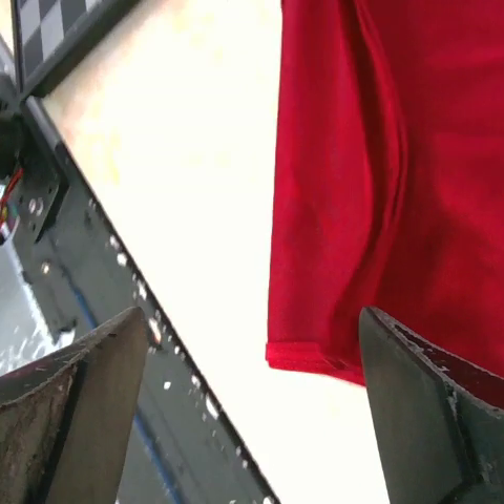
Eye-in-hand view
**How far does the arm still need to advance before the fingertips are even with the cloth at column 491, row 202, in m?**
0.040 m

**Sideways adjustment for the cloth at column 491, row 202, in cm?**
8.7 cm to the right

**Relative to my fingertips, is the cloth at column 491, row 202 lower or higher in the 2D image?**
higher

